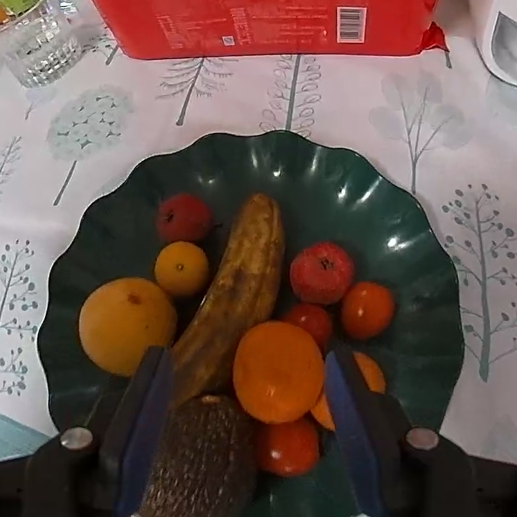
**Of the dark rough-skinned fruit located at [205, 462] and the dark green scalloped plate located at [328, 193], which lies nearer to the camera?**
the dark rough-skinned fruit

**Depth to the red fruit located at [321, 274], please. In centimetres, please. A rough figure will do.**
about 22 centimetres

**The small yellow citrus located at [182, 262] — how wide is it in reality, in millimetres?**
about 30 millimetres

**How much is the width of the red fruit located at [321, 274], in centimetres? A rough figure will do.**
about 3 centimetres

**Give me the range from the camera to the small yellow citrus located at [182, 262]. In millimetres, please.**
about 226 millimetres

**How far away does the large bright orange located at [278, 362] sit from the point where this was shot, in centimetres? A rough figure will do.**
about 18 centimetres

